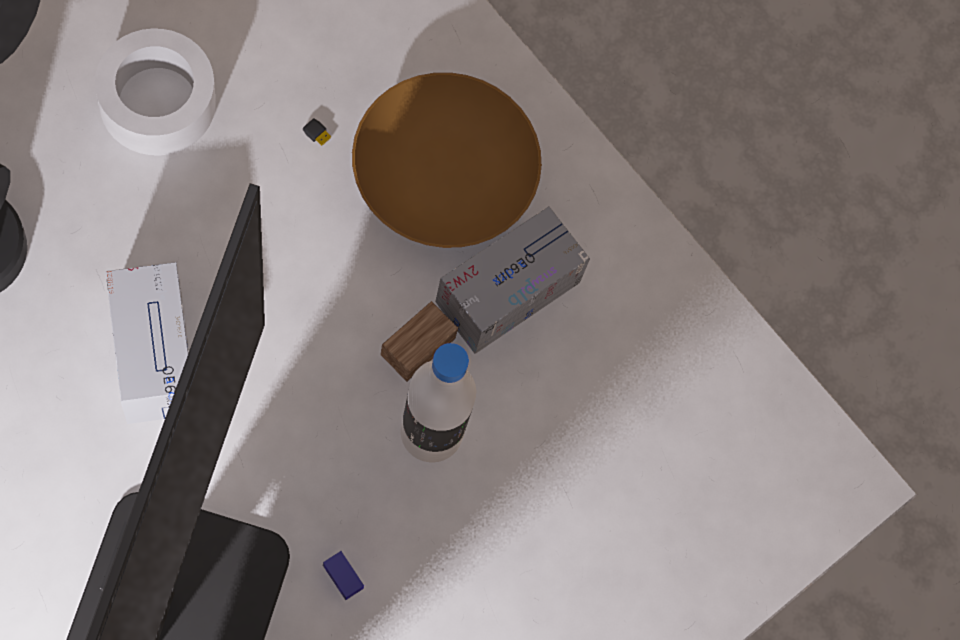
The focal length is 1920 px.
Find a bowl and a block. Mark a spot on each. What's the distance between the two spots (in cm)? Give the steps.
Bowl: pixel (446, 160), depth ≈ 192.1 cm
Block: pixel (343, 575), depth ≈ 176.6 cm
Gap in the image plane ≈ 40.5 cm
Depth gap = 192.1 - 176.6 = 15.5 cm
Distance = sqrt(gap in the image plane^2 + depth gap^2) = sqrt(40.5^2 + 15.5^2) = 43.4 cm
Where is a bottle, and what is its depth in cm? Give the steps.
Position in the image: (438, 405)
Edge pixels: (407, 395), (471, 409)
Size in pixels = sqrt((471 - 407)^2 + (409 - 395)^2) = 66 px
Actual size ≈ 5.8 cm
Depth = focal length * actual size / size in pixels = 1920 * 5.8 / 66 = 168.7 cm
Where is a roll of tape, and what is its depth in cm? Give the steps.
Position in the image: (150, 56)
Edge pixels: (155, 29), (155, 154)
Size in pixels = 154 - 29 = 125 px
Actual size ≈ 12.3 cm
Depth = focal length * actual size / size in pixels = 1920 * 12.3 / 125 = 188.9 cm
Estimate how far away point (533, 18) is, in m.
2.942
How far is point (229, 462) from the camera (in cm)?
180.7
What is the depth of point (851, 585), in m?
2.705
